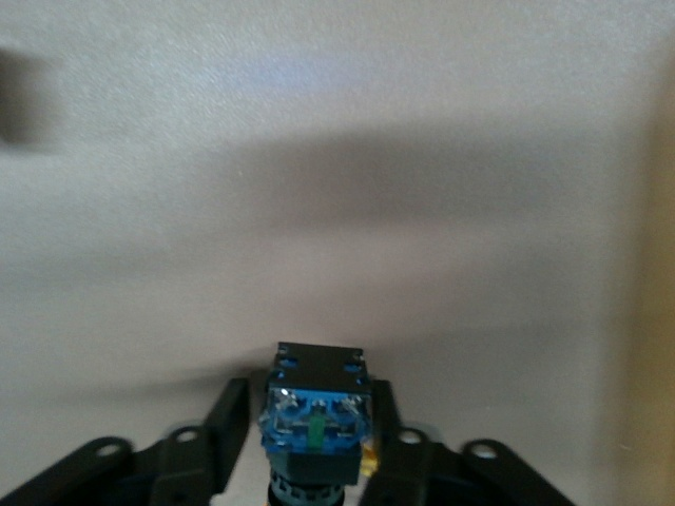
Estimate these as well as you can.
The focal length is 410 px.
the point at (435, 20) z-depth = 4.9 inches
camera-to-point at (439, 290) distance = 5.9 inches
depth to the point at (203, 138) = 5.2 inches
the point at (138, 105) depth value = 5.1 inches
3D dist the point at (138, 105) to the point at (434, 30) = 3.8 inches
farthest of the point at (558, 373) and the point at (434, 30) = the point at (558, 373)
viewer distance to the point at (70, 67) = 4.9 inches
